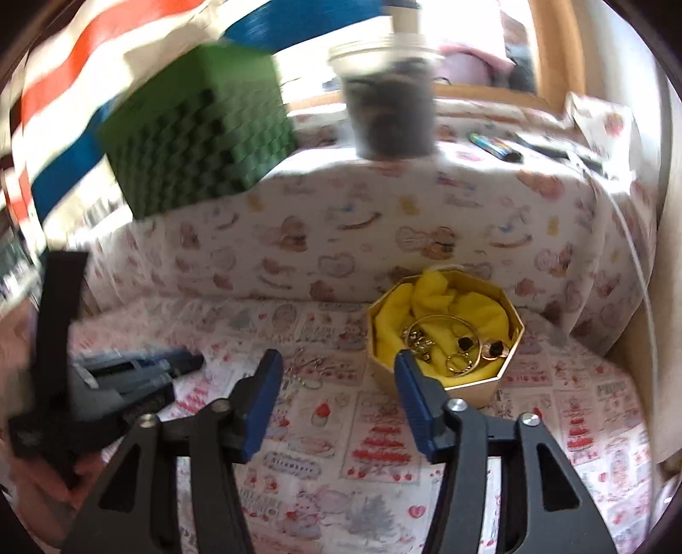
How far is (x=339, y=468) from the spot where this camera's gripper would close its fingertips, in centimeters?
8.8

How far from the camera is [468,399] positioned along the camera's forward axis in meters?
0.14

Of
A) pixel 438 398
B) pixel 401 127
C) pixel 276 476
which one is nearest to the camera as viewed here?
pixel 438 398

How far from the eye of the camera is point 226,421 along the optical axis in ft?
0.22

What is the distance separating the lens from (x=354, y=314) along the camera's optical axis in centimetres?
25.9

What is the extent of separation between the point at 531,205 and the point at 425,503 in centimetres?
22.4

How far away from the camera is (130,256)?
1.009 ft

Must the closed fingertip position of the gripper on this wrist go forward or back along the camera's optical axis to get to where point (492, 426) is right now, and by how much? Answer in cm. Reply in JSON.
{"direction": "back", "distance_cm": 6.3}

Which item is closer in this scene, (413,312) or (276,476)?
(276,476)

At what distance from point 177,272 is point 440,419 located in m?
0.35

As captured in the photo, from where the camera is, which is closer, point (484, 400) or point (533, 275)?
point (484, 400)

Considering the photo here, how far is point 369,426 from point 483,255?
168mm

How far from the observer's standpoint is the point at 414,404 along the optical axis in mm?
82

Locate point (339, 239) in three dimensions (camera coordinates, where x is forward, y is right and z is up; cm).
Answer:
(22.6, 0.0, 4.2)

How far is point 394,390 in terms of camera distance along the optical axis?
17.7 centimetres

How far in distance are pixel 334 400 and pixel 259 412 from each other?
12.4cm

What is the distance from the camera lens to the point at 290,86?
226 millimetres

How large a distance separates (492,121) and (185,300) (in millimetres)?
448

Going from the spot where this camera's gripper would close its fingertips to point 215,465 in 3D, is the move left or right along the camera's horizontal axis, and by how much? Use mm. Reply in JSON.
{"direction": "left", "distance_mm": 32}

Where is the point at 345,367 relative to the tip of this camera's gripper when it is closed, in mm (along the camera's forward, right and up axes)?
(87, 4, -31)

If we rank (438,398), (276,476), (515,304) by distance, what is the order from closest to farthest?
(438,398) → (276,476) → (515,304)

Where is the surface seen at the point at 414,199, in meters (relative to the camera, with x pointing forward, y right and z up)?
(0.182, 0.056, 0.066)

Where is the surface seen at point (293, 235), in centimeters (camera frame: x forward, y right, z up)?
(23.1, -4.2, 4.7)

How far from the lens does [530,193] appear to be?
150mm

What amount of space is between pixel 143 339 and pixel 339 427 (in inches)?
11.09

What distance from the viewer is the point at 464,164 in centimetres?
16.0
